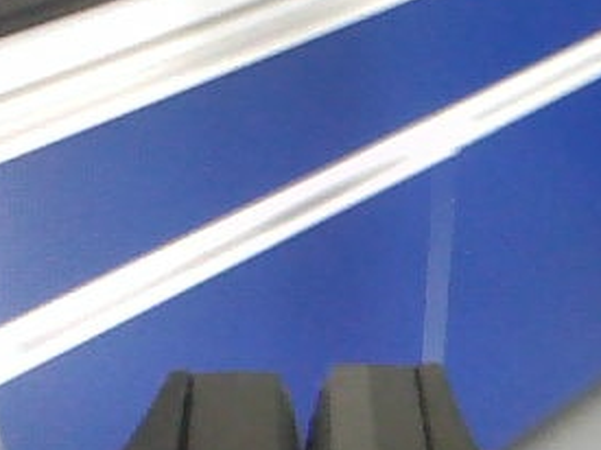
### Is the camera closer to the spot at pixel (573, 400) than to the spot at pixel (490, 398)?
Nope

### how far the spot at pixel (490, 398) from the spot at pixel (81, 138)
The distance is about 59.0 cm.

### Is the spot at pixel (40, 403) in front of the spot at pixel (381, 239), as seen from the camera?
Yep

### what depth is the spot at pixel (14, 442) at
The camera is 68.0 cm from the spot at pixel (14, 442).

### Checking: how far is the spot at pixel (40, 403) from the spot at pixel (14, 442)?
Roughly 3.3 cm.

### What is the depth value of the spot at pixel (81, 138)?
Looks like 58.3 cm.

